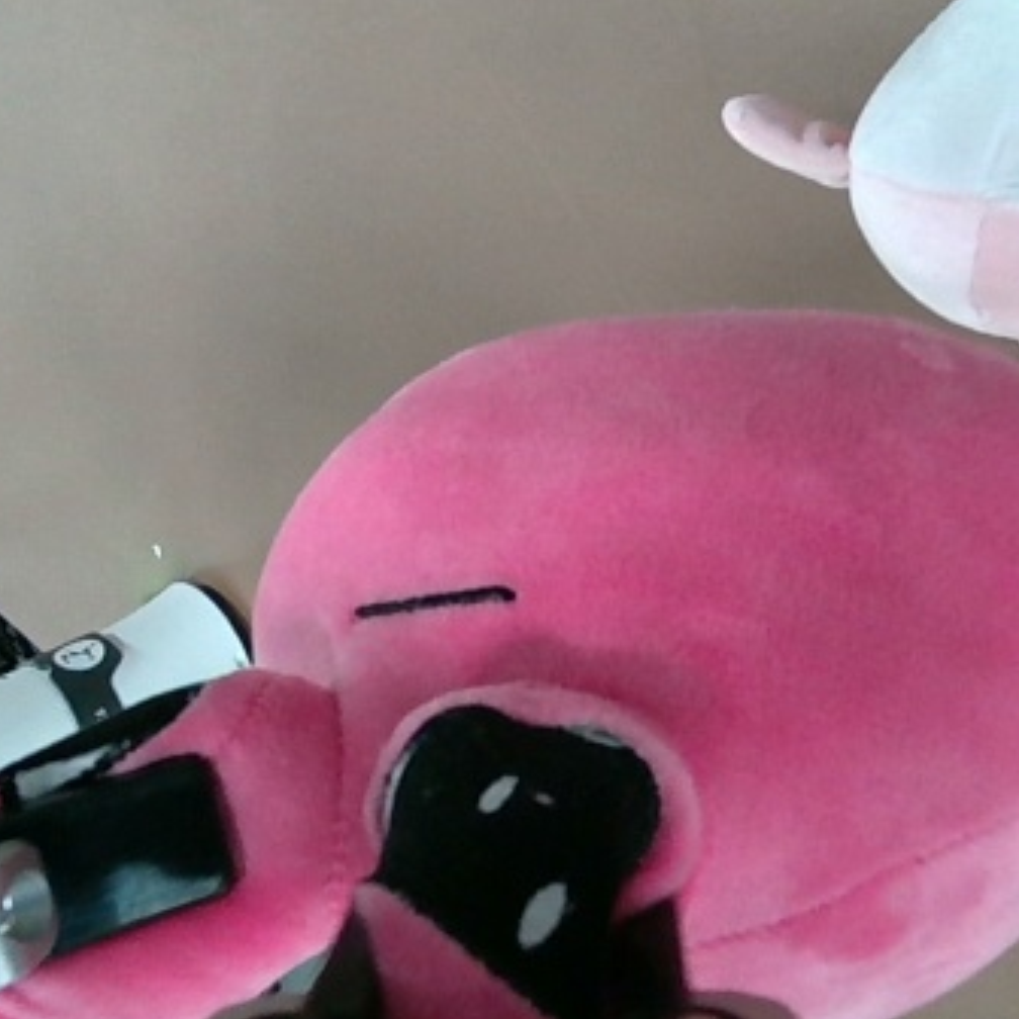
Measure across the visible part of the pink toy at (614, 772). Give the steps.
True span ≈ 12.1 cm
Edges: (271, 553), (949, 986)
Apparent span = √((949 - 271)² + (986 - 553)²) = 804 px
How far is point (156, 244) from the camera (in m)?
0.866
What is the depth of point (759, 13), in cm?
49.6
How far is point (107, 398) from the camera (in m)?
0.998
